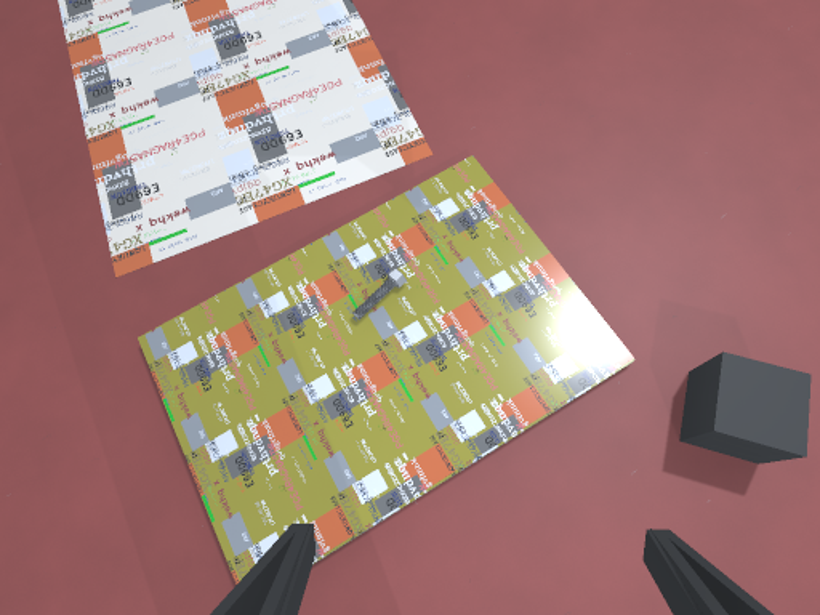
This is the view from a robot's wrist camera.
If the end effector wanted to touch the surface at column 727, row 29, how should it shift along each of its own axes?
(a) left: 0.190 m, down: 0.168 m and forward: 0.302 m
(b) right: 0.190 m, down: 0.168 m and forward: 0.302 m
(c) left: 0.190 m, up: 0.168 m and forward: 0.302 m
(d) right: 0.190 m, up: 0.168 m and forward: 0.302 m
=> d
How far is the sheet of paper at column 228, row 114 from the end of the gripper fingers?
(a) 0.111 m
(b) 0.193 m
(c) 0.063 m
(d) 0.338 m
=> d
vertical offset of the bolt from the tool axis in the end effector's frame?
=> Up: 0.011 m
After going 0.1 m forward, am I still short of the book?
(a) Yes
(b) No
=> a
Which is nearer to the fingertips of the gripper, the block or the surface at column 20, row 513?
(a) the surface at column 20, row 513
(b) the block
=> b
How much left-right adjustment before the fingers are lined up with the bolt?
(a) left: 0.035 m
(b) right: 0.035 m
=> a
